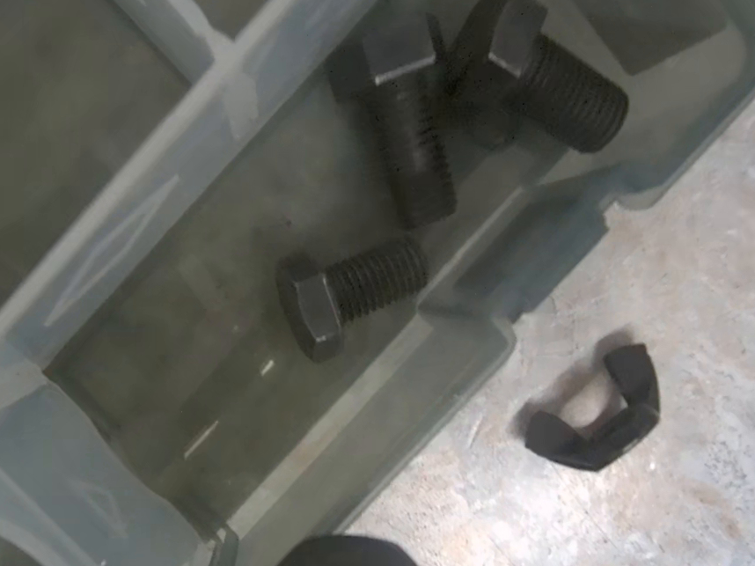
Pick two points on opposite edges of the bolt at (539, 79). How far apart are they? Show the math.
Actual size ≈ 4.1 cm
Edges: (463, 25), (614, 134)
Size in the image = sqrt((614 - 463)^2 + (134 - 25)^2) = 186 px
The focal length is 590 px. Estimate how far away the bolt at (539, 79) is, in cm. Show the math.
Depth = focal length * actual size / size in the image = 590 * 4.1 / 186 = 13.0 cm
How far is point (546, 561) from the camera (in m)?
0.167
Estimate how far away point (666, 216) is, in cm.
15.8
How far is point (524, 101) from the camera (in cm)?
13.4
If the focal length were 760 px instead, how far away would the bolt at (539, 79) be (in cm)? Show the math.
Depth = focal length * actual size / size in the image = 760 * 4.1 / 186 = 16.8 cm
